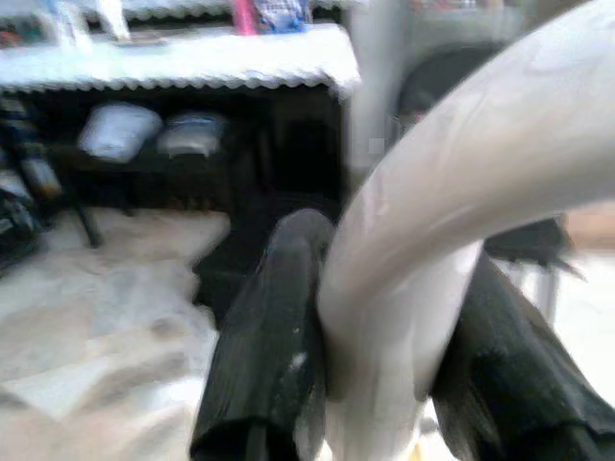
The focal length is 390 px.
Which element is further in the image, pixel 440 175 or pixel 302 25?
pixel 302 25

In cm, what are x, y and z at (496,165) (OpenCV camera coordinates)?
(2.9, -0.9, 6.1)

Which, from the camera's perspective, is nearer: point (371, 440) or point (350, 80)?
point (371, 440)

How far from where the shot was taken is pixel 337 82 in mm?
1049

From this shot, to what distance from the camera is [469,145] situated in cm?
6.3

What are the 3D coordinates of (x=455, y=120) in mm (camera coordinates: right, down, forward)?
(25, -17, 66)

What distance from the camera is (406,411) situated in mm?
72

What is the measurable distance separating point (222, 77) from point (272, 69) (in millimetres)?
151

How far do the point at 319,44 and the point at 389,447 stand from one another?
1092 mm

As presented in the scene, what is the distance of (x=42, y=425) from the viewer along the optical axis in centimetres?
89.7

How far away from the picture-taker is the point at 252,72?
1.089 m

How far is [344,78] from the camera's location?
3.439 ft

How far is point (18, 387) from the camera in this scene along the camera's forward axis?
38.50 inches

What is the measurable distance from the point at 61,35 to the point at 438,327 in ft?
5.146

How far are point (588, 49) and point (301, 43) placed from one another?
1089 millimetres

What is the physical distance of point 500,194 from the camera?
61 mm

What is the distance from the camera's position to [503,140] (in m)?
0.061

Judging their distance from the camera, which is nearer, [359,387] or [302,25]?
[359,387]

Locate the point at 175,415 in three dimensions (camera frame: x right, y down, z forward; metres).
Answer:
(-0.323, 0.461, 0.907)

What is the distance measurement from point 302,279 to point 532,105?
0.046 m
